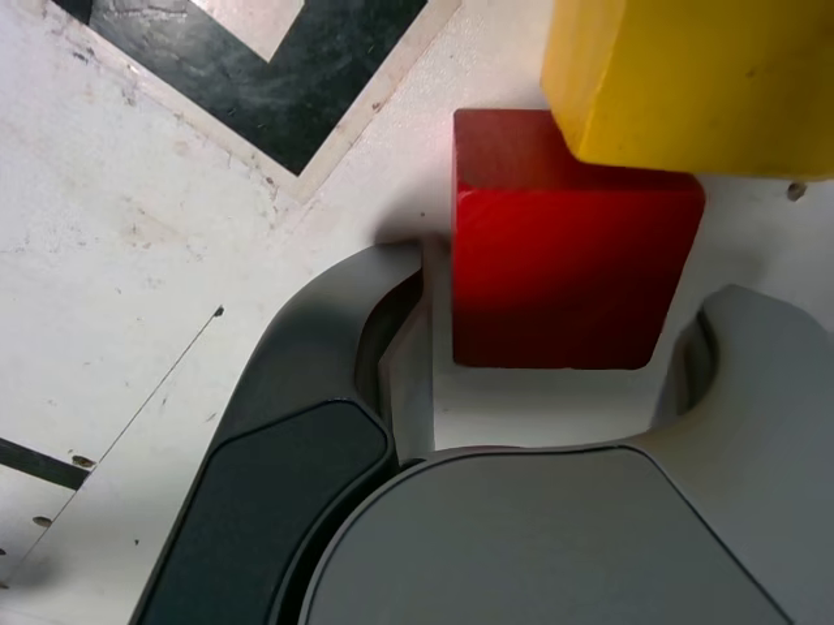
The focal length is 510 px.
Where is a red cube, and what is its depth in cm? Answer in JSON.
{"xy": [559, 241], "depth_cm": 9.0}
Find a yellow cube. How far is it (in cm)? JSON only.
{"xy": [691, 78], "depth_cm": 7.0}
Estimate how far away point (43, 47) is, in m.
0.106
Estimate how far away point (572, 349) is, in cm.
10.4
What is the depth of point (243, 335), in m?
0.157
